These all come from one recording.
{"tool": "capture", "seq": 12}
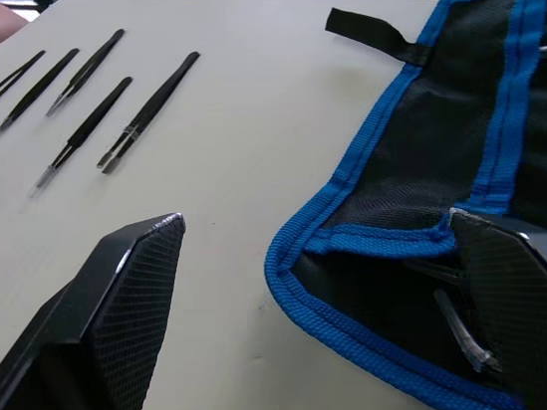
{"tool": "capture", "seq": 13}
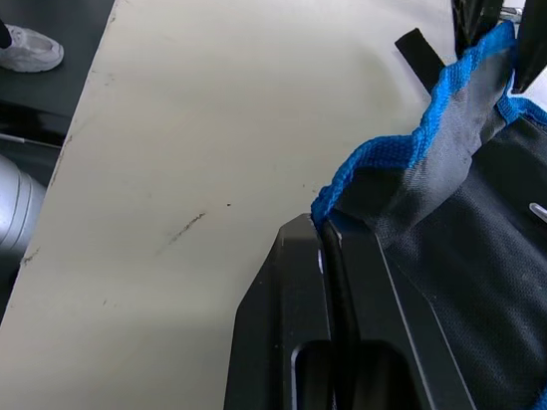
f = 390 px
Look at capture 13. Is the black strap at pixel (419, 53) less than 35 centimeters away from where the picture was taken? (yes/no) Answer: yes
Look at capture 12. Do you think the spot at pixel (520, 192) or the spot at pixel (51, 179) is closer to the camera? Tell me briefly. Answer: The spot at pixel (520, 192), I think.
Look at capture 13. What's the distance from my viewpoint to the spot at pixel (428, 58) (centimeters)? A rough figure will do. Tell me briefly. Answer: Looks like 19 centimeters.
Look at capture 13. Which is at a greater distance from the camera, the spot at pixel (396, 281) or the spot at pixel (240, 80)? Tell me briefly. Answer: The spot at pixel (240, 80) sits farther back.
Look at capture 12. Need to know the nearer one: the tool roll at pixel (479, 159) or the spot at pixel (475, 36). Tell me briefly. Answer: The tool roll at pixel (479, 159), it seems.
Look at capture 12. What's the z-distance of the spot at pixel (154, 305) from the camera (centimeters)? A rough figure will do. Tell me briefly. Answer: The camera is 8 centimeters from the spot at pixel (154, 305).
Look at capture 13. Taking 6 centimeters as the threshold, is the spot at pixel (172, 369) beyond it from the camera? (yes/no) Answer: yes
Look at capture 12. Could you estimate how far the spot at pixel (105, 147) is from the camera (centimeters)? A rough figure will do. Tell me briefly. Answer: About 26 centimeters.
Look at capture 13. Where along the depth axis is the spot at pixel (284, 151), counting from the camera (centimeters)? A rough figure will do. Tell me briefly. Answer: Looks like 14 centimeters.
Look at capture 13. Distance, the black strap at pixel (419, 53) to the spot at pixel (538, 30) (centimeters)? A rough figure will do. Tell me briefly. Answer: Roughly 6 centimeters in a straight line.
